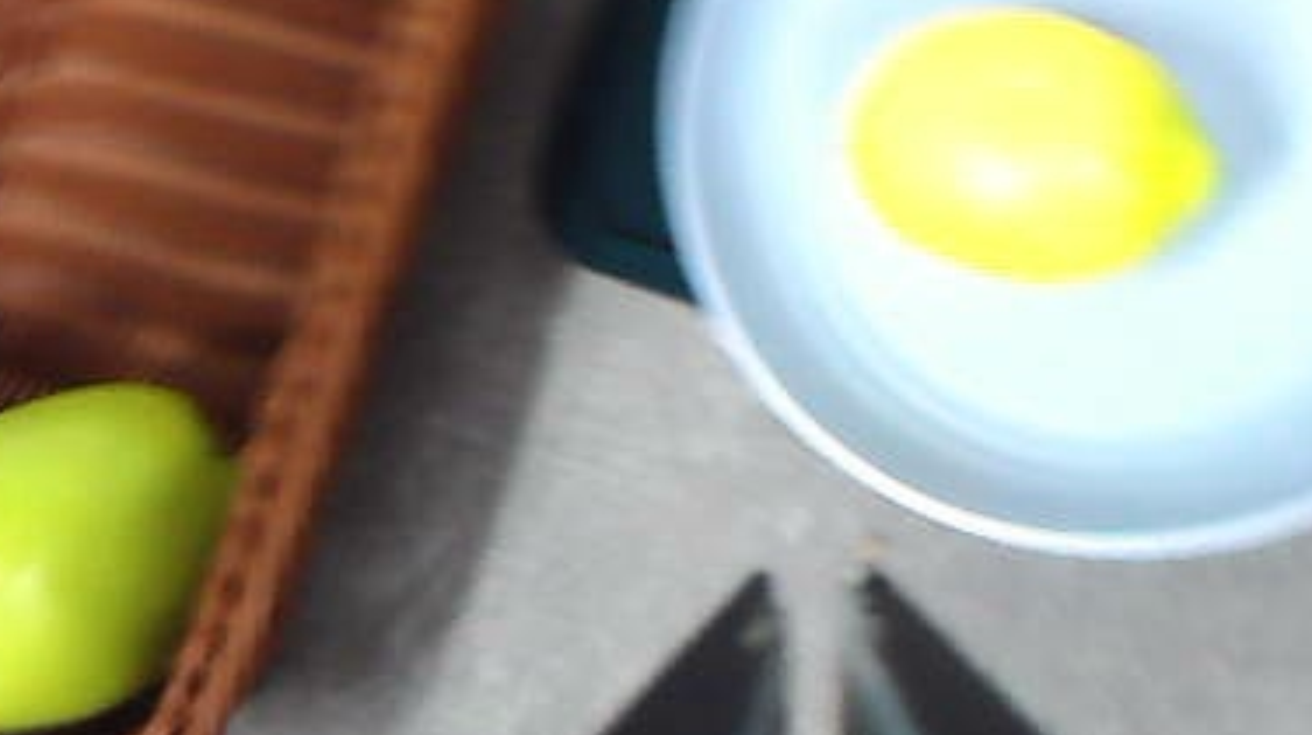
the lemon width, estimated: 5.3 centimetres
the lemon long side: 7.6 centimetres
closest to lens, the brown wicker basket or the lemon: the lemon
